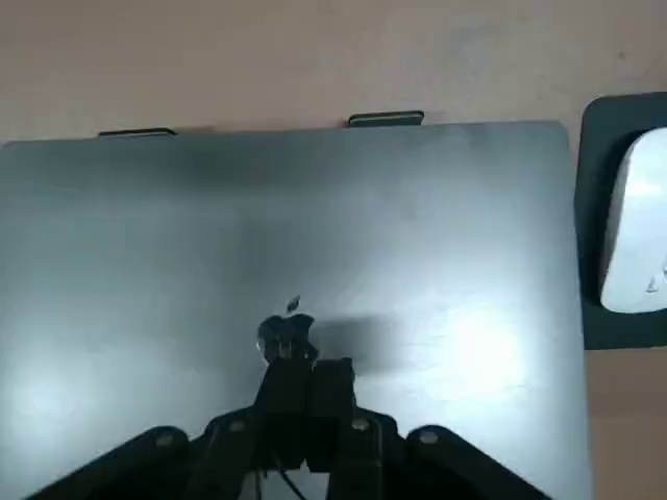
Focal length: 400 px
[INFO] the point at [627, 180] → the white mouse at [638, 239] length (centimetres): 3.5
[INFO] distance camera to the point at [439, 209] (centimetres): 20.8
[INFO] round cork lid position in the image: Not found.
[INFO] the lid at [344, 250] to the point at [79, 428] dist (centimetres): 16.7
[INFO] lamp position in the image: Not visible.
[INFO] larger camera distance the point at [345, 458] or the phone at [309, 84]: Can't see any phone.
